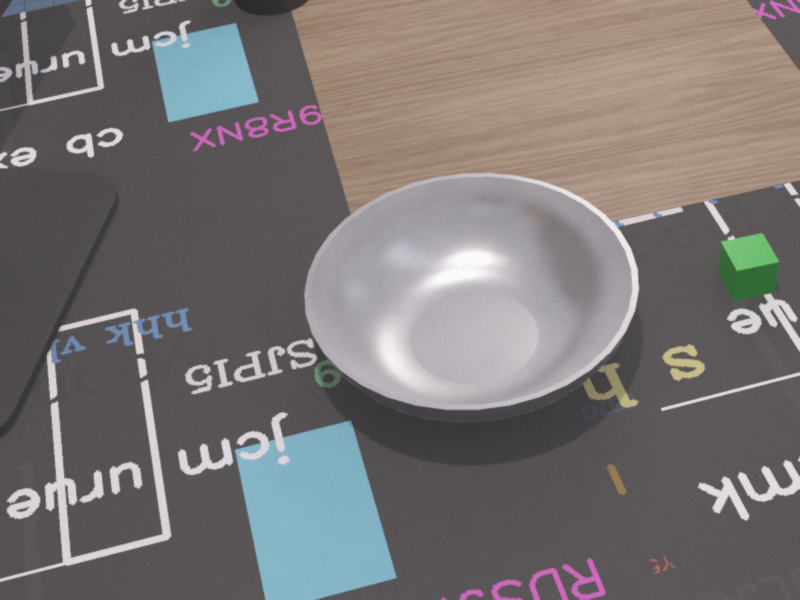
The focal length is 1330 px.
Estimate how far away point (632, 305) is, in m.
0.668
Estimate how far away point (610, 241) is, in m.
0.711
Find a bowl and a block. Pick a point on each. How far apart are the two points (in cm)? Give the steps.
Bowl: at (471, 296), depth ≈ 74.1 cm
Block: at (748, 267), depth ≈ 71.0 cm
Difference across the image ≈ 14.7 cm
Depth difference = 74.1 − 71.0 = 3.1 cm
Distance = √(difference across the image² + depth difference²) = √(14.7² + 3.1²) = 15.0 cm
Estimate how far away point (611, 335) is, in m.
0.681
